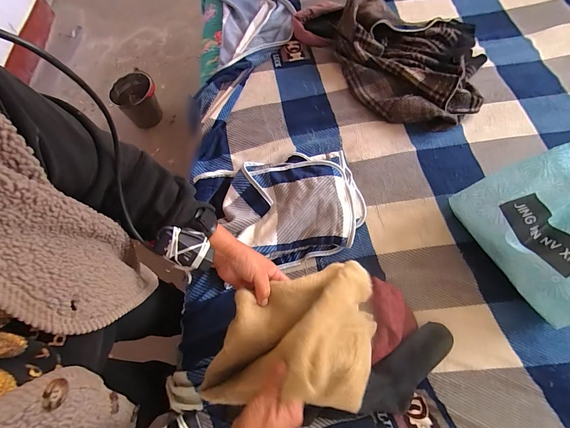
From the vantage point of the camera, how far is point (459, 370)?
607mm

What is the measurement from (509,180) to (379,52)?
0.569m

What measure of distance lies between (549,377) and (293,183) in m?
0.664

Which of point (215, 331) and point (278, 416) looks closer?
point (278, 416)

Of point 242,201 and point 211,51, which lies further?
point 211,51

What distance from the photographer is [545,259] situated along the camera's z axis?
1.880ft

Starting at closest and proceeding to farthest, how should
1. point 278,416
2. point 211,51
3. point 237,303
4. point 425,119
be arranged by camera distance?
point 278,416 < point 237,303 < point 425,119 < point 211,51

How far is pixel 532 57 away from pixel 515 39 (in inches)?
4.04

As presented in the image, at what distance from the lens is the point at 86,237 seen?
285 millimetres

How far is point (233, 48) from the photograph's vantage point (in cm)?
103.7

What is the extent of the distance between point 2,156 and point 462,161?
940mm

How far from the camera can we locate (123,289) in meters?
0.317

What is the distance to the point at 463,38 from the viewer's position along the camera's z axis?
3.352 feet

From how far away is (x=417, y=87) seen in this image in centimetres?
86.0

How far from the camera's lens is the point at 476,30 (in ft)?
3.430

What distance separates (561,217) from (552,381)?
32.5cm

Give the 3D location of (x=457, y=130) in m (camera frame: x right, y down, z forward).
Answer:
(0.503, -0.243, 0.869)

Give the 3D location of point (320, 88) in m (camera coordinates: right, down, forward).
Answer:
(0.115, -0.410, 0.970)

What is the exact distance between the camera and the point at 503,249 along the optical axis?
2.016 feet

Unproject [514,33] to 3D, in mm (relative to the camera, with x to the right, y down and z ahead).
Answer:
(842, -663, 1091)

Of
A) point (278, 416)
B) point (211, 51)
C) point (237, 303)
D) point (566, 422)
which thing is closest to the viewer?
point (278, 416)

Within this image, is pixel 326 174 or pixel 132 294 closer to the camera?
pixel 132 294

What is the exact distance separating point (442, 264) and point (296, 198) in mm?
374
